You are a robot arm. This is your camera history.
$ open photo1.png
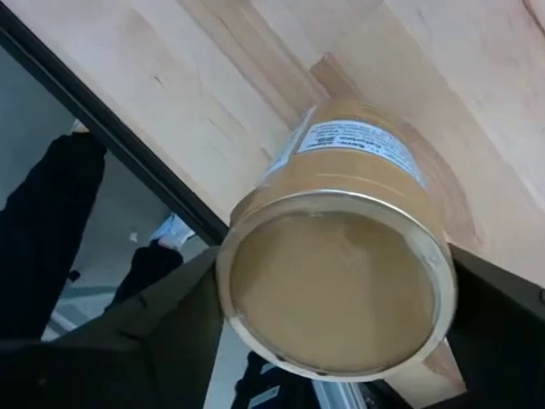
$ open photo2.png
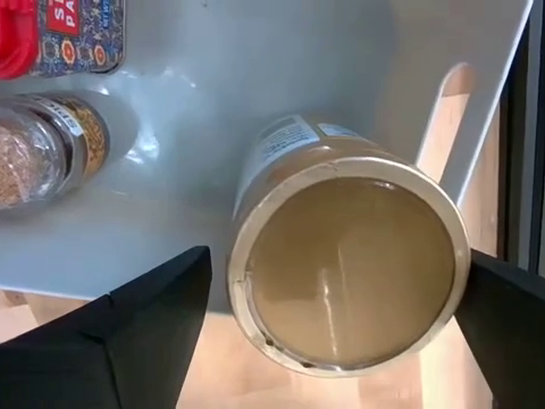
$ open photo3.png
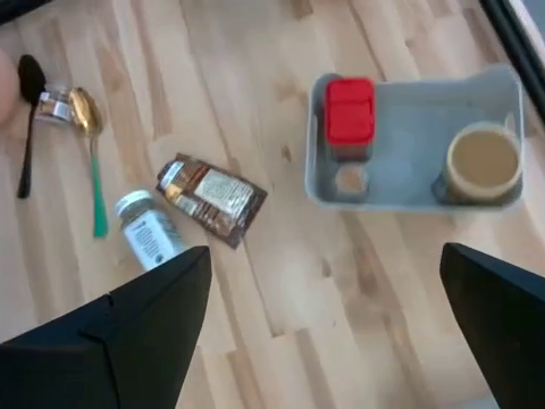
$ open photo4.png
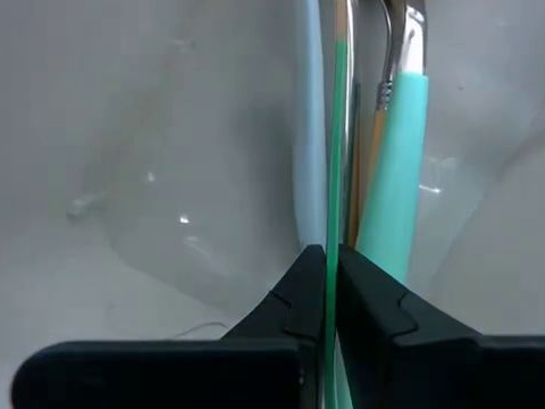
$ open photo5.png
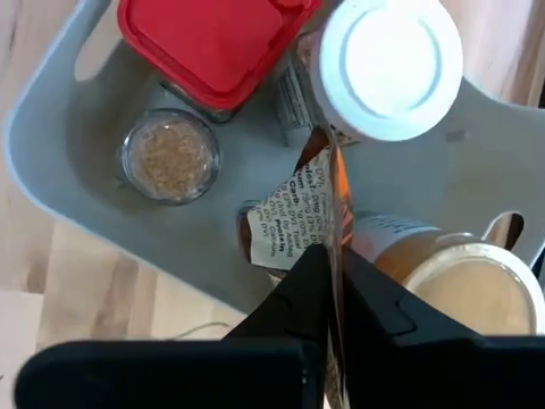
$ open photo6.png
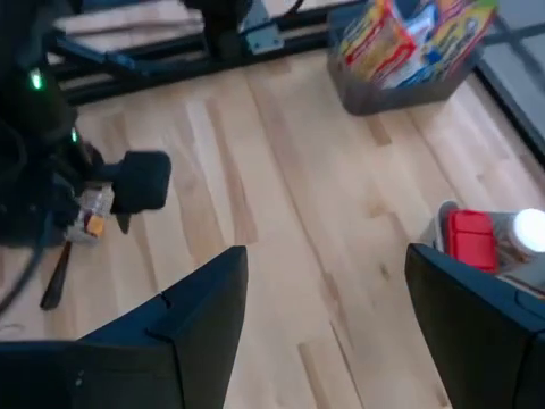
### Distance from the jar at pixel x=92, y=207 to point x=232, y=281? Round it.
I'd say 0.41 m.

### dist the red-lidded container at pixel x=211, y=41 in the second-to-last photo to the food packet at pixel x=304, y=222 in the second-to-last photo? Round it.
Roughly 0.06 m in a straight line.

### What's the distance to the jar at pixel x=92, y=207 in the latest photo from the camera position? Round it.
About 0.45 m.

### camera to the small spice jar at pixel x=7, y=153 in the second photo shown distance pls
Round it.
The camera is 0.12 m from the small spice jar at pixel x=7, y=153 in the second photo shown.

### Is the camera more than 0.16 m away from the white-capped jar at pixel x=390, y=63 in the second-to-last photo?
No

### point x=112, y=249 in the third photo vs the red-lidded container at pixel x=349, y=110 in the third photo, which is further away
Point x=112, y=249 in the third photo is further.

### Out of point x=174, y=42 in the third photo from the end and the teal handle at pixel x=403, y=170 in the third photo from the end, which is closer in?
the teal handle at pixel x=403, y=170 in the third photo from the end

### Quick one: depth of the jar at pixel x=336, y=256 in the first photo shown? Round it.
About 0.09 m.

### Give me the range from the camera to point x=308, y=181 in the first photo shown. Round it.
That's 0.08 m.

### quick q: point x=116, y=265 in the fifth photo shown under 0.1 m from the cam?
No

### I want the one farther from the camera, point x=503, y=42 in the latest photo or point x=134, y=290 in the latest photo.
Point x=503, y=42 in the latest photo is the more distant one.

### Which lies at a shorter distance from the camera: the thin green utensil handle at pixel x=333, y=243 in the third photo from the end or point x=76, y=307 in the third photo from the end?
The thin green utensil handle at pixel x=333, y=243 in the third photo from the end is closer.

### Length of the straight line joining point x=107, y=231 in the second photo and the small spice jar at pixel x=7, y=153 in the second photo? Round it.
Best guess: 0.04 m.

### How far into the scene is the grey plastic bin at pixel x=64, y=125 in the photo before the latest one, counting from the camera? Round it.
Somewhere near 0.14 m.

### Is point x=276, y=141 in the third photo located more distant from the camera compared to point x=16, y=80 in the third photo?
No

